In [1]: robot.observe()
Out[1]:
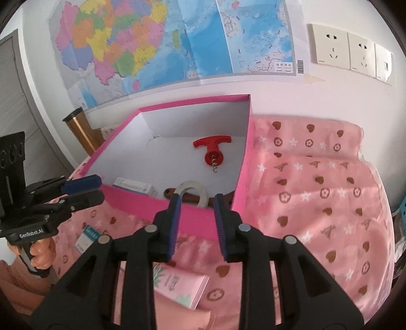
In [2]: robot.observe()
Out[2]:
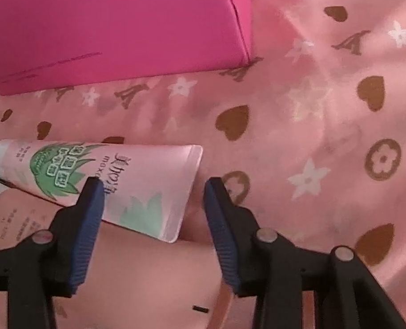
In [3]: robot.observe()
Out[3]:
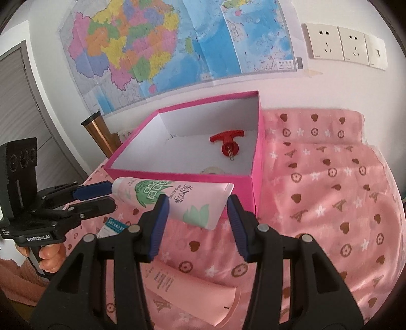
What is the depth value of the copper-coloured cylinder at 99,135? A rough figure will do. 0.48 metres
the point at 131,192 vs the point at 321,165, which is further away the point at 321,165
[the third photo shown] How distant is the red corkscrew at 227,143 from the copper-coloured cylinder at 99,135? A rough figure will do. 0.45 metres
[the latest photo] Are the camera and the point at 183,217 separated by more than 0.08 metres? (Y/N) Y
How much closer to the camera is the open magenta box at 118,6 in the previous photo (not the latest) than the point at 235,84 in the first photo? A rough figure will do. 0.18 metres
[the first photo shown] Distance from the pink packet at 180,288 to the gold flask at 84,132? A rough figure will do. 0.53 metres
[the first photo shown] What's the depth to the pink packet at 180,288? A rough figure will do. 0.14 metres
